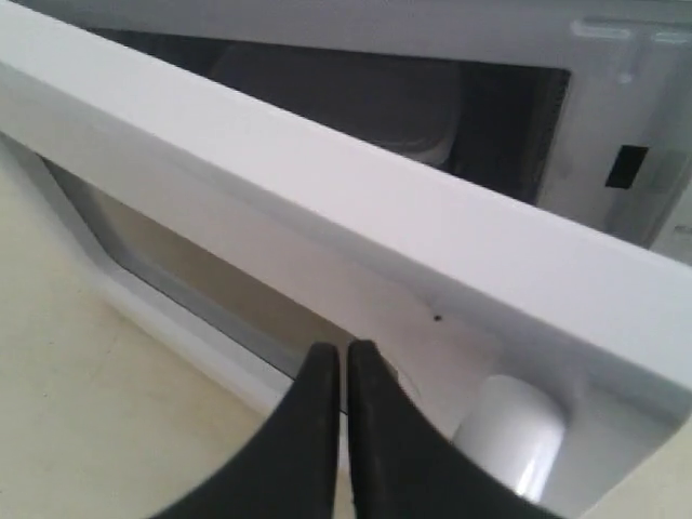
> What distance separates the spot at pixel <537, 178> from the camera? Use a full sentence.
Relative to the camera, the spot at pixel <537, 178> sits at a depth of 24.4 centimeters.
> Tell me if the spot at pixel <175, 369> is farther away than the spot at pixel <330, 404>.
Yes.
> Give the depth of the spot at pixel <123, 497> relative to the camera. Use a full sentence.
The depth of the spot at pixel <123, 497> is 34.0 centimeters.
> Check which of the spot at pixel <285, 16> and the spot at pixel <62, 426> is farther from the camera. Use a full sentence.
Of the spot at pixel <285, 16> and the spot at pixel <62, 426>, the one sitting further away is the spot at pixel <62, 426>.
